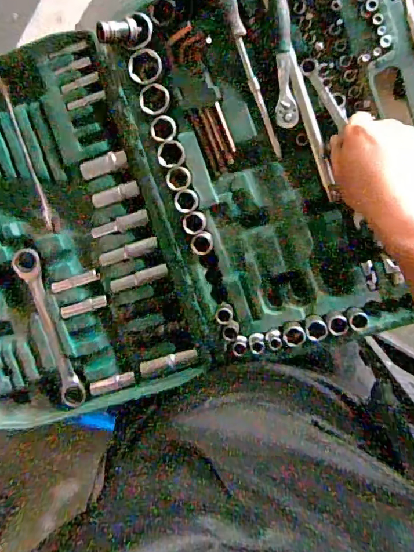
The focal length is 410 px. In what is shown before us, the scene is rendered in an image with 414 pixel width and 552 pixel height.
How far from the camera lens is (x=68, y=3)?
3.505 feet

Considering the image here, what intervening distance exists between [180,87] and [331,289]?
290 mm

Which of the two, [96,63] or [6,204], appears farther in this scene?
[6,204]

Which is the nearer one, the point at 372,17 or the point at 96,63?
the point at 372,17

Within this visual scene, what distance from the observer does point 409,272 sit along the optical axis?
0.360 meters

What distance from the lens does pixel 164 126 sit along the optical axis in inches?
17.48

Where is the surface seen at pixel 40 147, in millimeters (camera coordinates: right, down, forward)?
(-202, -156, 471)

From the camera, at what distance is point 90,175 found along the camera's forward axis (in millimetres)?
477

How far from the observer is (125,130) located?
45.3cm

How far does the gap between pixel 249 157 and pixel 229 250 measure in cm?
11.3

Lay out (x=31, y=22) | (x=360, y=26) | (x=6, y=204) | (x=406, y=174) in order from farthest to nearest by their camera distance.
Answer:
(x=31, y=22) → (x=6, y=204) → (x=360, y=26) → (x=406, y=174)

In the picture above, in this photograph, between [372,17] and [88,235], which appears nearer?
[372,17]

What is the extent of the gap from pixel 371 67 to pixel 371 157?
12.3cm

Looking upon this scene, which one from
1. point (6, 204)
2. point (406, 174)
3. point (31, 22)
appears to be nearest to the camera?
point (406, 174)

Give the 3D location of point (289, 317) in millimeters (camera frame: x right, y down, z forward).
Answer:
(96, 45, 501)

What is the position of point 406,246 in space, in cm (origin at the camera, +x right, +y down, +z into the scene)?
(17.0, -2.8, 35.7)

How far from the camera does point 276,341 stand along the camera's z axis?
49.9 centimetres

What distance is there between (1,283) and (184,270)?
0.235 m

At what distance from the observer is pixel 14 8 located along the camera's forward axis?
3.511 feet

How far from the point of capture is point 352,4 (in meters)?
0.396

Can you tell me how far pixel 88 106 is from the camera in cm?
45.4

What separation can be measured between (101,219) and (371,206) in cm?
30.2

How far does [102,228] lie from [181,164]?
127 mm
